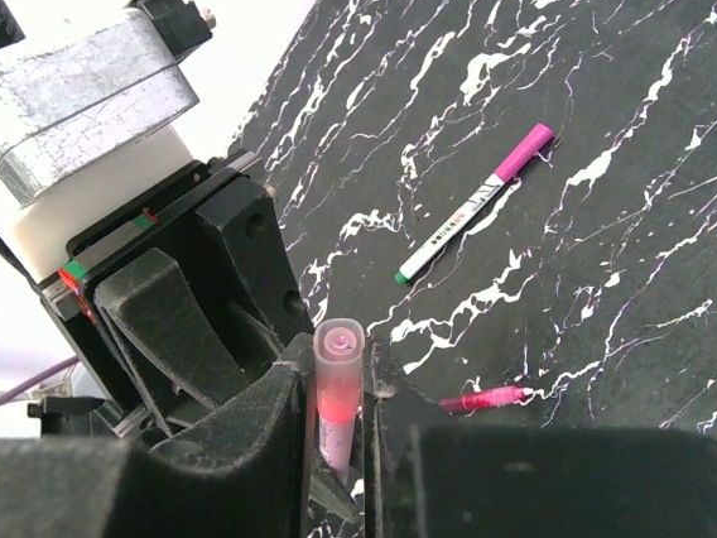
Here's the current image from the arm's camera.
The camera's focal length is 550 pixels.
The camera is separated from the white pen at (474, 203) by 36.2 centimetres.
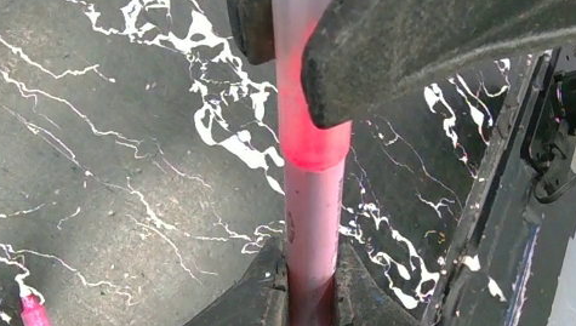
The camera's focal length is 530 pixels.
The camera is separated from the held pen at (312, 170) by 9.8 centimetres.
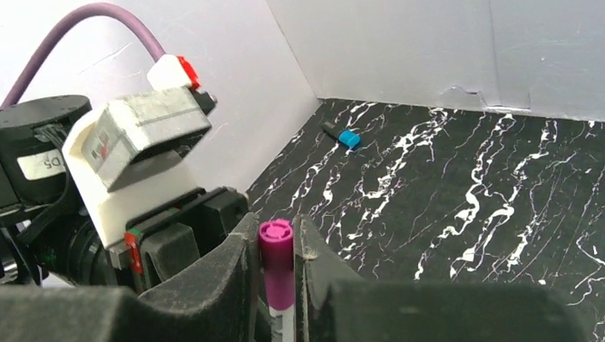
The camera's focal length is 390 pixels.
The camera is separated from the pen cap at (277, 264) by 13.4 centimetres.
